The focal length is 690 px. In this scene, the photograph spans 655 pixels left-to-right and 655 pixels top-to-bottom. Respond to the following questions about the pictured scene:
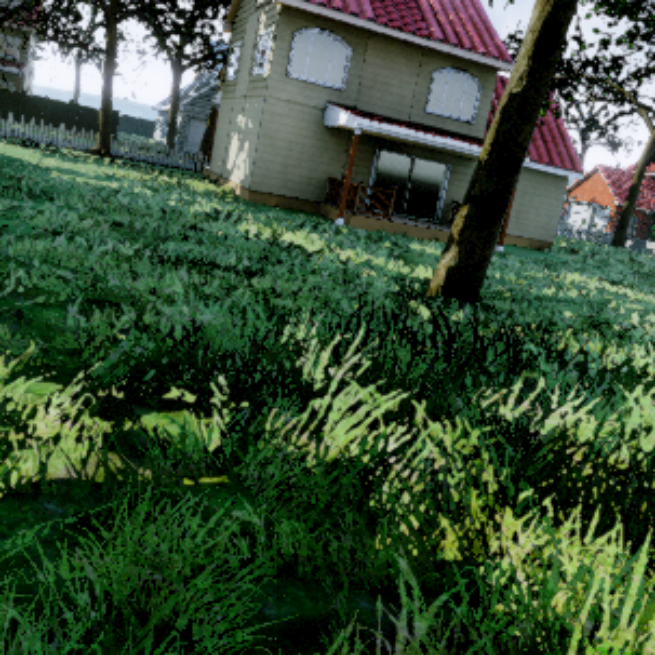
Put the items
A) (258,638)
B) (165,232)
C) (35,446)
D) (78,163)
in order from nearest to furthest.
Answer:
1. (258,638)
2. (35,446)
3. (165,232)
4. (78,163)

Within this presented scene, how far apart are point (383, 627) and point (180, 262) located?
7.00 meters

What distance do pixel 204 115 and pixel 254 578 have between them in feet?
157

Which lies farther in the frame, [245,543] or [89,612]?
[245,543]

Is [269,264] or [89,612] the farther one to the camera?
[269,264]

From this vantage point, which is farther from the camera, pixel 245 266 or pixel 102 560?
pixel 245 266

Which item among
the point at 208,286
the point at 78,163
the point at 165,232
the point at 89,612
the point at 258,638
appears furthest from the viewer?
the point at 78,163

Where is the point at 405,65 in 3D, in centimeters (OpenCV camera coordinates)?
(266, -884, 2261)

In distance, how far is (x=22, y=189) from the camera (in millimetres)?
14297

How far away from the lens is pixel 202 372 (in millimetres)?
5364

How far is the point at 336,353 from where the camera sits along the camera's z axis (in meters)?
6.51

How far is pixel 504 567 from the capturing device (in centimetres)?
331

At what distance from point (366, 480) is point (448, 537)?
0.64 m

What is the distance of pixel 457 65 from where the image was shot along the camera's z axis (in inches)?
912

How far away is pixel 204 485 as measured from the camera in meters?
3.81

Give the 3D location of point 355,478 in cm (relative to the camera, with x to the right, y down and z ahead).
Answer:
(17, 85, 400)

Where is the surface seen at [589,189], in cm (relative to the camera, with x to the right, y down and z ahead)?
(2112, -1124, 5363)

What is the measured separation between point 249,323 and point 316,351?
113cm

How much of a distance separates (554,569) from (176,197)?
1628 centimetres

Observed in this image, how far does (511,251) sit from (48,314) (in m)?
19.8

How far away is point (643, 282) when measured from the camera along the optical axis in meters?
20.6

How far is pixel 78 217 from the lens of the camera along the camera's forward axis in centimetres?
1201

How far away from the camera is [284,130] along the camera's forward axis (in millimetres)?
22028
